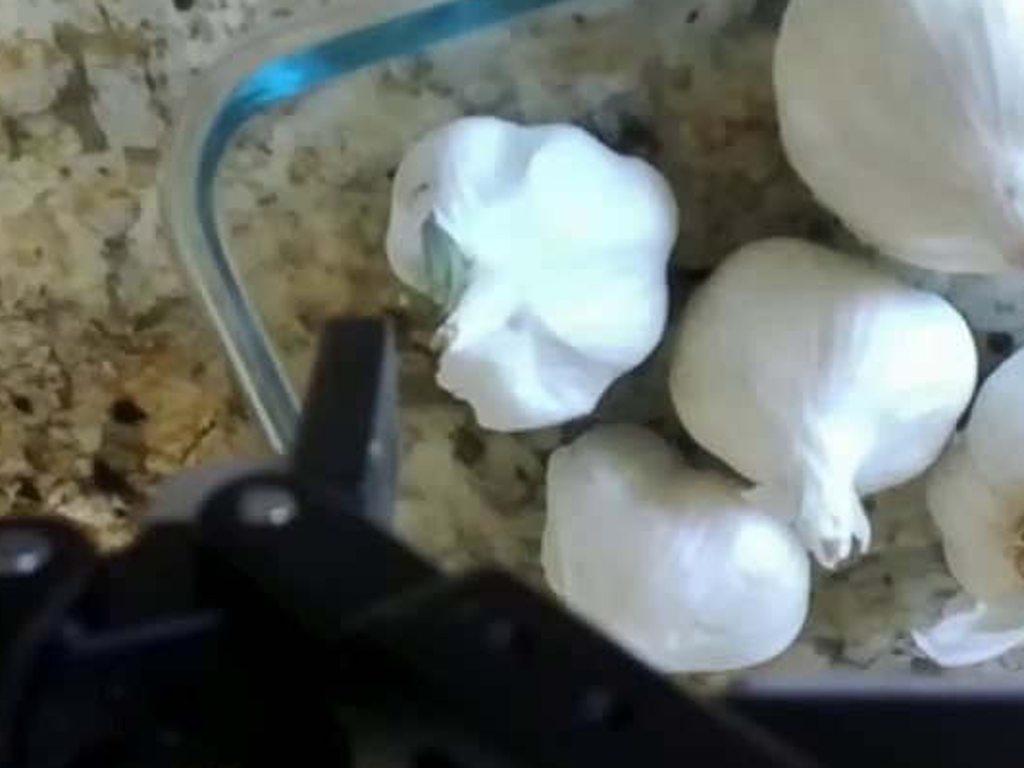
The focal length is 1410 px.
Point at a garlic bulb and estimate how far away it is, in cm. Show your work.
Pixel: (822, 353)
Endpoints: (703, 288), (926, 465)
Size in pixels = √((926 − 703)² + (465 − 288)²) = 285 px
Real size ≈ 4.6 cm
Distance = focal length × real size ÷ size in pixels = 1410 × 4.6 ÷ 285 = 22.8 cm
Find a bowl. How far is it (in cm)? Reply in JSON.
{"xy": [599, 29], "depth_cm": 24.5}
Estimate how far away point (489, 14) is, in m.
0.25
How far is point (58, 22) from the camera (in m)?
0.26
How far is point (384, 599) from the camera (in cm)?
9.7
